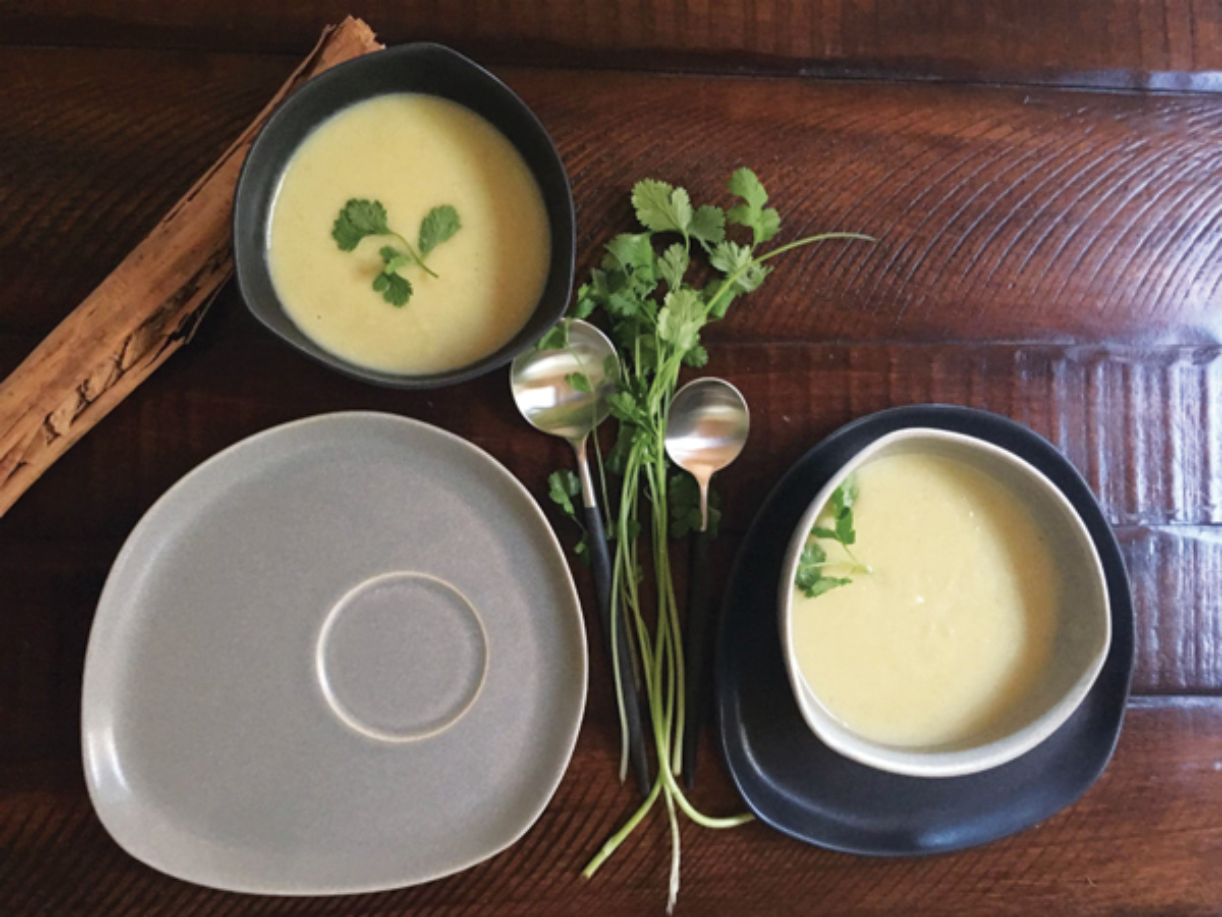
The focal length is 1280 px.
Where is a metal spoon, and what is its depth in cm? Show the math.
Position in the image: (575, 424)
Edges: (571, 322), (644, 791)
Span in the image = sqrt((644 - 571)^2 + (791 - 322)^2) = 475 px
True span: about 20.3 cm
Depth = focal length * true span / span in the image = 1280 * 20.3 / 475 = 54.7 cm
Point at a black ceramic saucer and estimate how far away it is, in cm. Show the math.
Position in the image: (860, 789)
Edges: (864, 850), (954, 410)
Span in the image = sqrt((954 - 864)^2 + (850 - 410)^2) = 449 px
True span: about 19.2 cm
Depth = focal length * true span / span in the image = 1280 * 19.2 / 449 = 54.7 cm
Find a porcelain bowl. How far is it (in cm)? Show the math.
Position in the image: (1068, 644)
Edges: (937, 775), (1015, 457)
Span in the image = sqrt((1015 - 937)^2 + (775 - 457)^2) = 327 px
True span: about 13.3 cm
Depth = focal length * true span / span in the image = 1280 * 13.3 / 327 = 52.1 cm
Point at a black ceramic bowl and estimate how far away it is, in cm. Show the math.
Position in the image: (365, 86)
Edges: (235, 196), (565, 184)
Span in the image = sqrt((565 - 235)^2 + (196 - 184)^2) = 330 px
True span: about 13.2 cm
Depth = focal length * true span / span in the image = 1280 * 13.2 / 330 = 51.2 cm
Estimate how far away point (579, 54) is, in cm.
56.4
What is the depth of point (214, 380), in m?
0.543
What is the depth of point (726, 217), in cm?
56.3
